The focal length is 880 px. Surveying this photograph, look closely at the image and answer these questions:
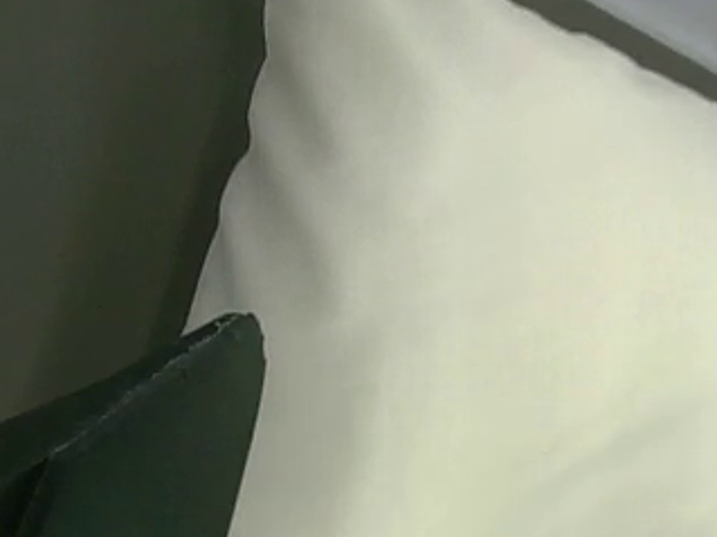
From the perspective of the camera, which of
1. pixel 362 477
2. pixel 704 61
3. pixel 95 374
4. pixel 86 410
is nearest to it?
pixel 86 410

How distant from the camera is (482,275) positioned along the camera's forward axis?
35.4 centimetres

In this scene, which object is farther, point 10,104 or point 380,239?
point 10,104

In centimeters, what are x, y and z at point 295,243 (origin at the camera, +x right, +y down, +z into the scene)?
(-2.4, -1.0, 35.9)

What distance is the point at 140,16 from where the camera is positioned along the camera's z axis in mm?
540

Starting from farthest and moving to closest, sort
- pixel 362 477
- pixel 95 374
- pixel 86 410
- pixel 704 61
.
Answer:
pixel 704 61 > pixel 95 374 > pixel 362 477 > pixel 86 410

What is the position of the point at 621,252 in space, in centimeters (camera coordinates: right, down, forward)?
(11.6, -0.7, 37.6)

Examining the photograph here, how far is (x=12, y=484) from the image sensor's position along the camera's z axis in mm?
86

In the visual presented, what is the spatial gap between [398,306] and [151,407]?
0.233 m

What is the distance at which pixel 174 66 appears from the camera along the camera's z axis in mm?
536

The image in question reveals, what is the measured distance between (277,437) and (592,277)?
145 millimetres

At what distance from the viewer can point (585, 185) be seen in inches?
15.09

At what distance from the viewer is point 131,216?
494 mm

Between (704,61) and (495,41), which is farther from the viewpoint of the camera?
(704,61)

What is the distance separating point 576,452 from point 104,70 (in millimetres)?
342

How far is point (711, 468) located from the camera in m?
0.362

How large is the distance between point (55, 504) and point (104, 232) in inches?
16.14

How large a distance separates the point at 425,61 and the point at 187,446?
10.96 inches

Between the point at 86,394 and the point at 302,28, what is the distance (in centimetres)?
30.8

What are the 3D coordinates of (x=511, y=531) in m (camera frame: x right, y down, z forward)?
(0.059, 0.101, 0.337)

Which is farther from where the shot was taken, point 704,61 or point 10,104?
point 704,61

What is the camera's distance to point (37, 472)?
0.294 ft

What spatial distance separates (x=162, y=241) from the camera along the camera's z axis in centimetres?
49.5
